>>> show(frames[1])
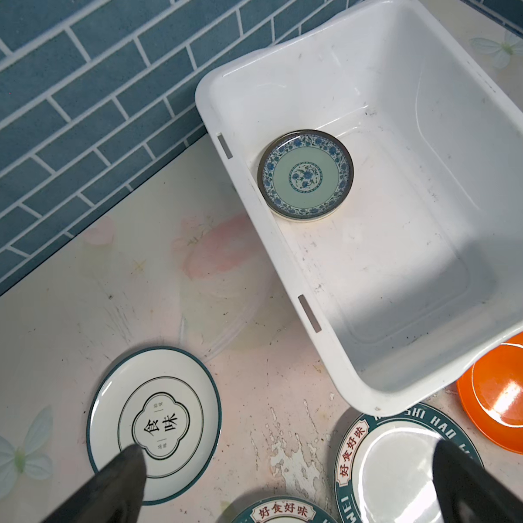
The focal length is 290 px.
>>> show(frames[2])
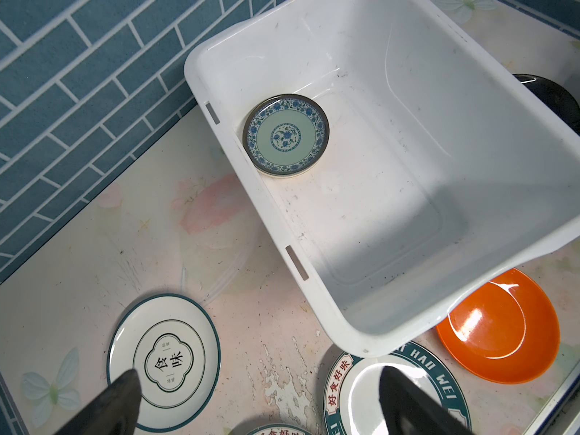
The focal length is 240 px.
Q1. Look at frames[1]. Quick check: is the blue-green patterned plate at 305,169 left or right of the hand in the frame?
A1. right

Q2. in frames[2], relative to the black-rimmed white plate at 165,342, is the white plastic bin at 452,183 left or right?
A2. right

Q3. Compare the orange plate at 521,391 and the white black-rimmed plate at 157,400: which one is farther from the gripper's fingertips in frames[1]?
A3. the orange plate

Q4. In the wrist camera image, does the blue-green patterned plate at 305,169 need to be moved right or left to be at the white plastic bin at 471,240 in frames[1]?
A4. right

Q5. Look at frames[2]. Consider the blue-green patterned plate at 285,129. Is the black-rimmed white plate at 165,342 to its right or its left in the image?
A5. left

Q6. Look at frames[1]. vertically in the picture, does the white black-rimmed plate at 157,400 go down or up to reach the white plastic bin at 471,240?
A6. up

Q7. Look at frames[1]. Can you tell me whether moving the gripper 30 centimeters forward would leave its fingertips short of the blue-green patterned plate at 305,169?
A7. yes

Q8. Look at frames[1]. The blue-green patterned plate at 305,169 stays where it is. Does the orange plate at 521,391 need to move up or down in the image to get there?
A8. up

